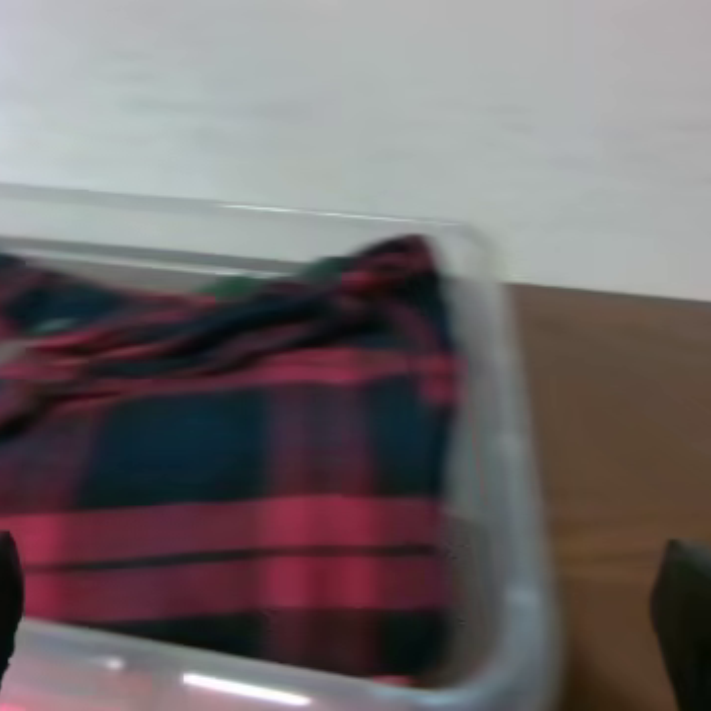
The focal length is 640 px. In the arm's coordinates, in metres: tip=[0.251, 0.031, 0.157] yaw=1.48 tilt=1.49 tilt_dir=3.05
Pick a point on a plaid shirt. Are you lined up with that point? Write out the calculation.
Plaid shirt: at (222, 455)
Spot straight below the gripper: below the image
Error right in the image ≈ -0.032 m
Error up in the image ≈ 0.073 m
Image right, in the arm's axes = (cos(yaw), sin(yaw)) = (cos(1.48), sin(1.48)) = (0.091, 0.996)
Image up, in the arm's axes = (-sin(yaw), cos(yaw)) = (-0.996, 0.091)
Move = error right × image right + error up × image up = -0.032 × (0.091, 0.996) + 0.073 × (-0.996, 0.091) = (-0.076, -0.025) m
Target = tip + move = (0.251, 0.031) + (-0.076, -0.025) = (0.175, 0.006) m
Distance to move = √((-0.076)² + (-0.025)²) = 0.080 m
Lined up (within 0.02 m)? 0.080 ≥ 0.02, so no
